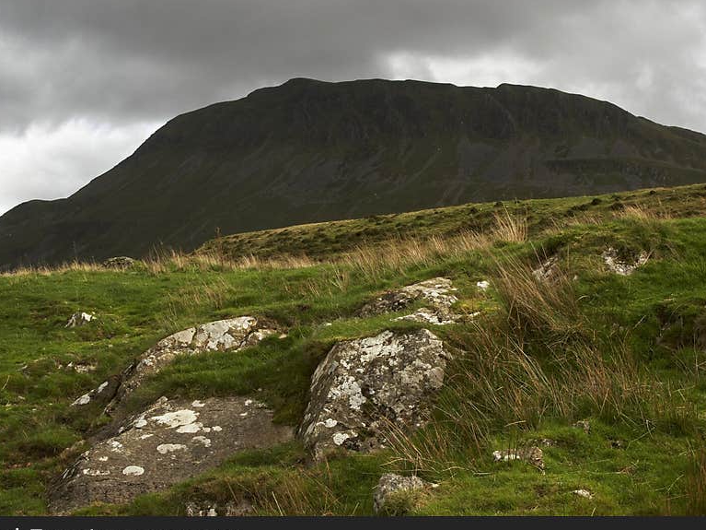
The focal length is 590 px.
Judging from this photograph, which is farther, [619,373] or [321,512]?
[619,373]

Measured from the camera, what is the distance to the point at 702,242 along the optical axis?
41.5ft

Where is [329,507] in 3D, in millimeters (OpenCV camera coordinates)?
(-283, 2974, 7244)

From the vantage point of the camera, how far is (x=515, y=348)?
989 cm

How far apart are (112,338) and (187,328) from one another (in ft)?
18.3

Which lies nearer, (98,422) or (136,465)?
(136,465)

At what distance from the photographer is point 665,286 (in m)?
11.3

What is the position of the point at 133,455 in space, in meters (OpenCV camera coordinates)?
(-3.77, 3.27, 10.14)

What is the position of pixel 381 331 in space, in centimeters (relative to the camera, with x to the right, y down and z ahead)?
(54, 125, 1114)

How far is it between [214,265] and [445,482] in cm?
2313

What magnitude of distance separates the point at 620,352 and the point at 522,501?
465cm

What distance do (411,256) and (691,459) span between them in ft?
42.7

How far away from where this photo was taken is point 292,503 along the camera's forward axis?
735 cm

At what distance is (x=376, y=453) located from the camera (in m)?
8.63

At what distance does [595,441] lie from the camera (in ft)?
23.6

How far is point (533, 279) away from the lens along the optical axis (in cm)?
1221

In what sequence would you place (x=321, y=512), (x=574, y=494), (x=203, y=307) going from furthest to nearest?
(x=203, y=307), (x=321, y=512), (x=574, y=494)

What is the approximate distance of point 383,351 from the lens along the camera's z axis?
35.0ft

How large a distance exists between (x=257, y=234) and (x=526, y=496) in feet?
244

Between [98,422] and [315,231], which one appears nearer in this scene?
[98,422]

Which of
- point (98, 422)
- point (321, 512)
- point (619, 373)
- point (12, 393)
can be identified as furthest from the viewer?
point (12, 393)

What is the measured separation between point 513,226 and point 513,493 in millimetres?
14016

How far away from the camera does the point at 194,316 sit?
60.4 ft
